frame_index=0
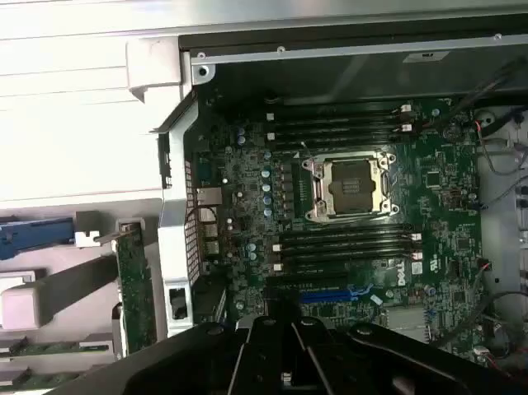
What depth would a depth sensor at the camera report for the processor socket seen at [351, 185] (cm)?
35.3
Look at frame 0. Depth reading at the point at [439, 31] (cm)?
22.3
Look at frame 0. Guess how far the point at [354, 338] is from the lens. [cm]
9.9
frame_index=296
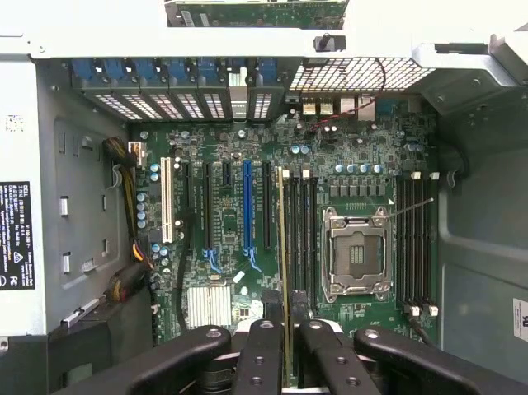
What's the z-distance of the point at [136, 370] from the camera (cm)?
8.0
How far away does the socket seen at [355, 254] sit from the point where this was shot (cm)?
34.9
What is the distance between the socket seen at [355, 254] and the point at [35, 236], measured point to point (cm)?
28.5
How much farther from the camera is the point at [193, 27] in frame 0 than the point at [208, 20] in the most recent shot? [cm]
6.6
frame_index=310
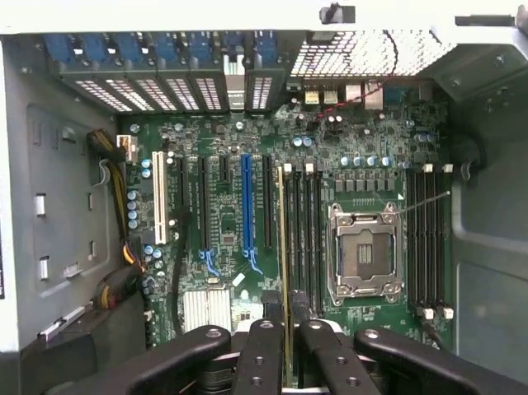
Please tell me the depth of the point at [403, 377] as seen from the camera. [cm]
9.1
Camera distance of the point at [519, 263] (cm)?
25.3
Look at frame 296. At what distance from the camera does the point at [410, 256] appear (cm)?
35.1
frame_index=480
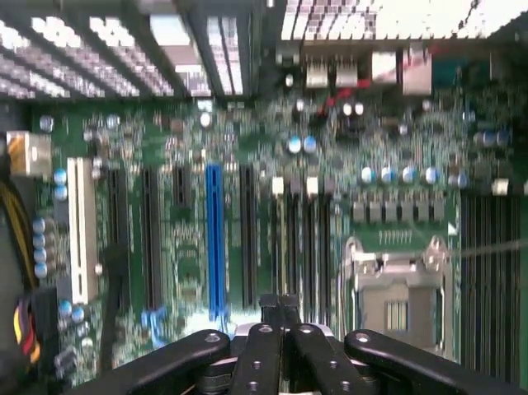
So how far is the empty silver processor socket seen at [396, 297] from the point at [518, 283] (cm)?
8.5
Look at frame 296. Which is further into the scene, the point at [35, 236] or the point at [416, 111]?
point at [416, 111]
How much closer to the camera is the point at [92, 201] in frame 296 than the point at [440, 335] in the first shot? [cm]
10.2
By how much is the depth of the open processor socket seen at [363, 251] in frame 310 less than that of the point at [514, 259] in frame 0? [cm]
5.2
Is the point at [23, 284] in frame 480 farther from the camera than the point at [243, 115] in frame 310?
no
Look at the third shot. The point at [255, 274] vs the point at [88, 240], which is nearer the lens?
point at [88, 240]
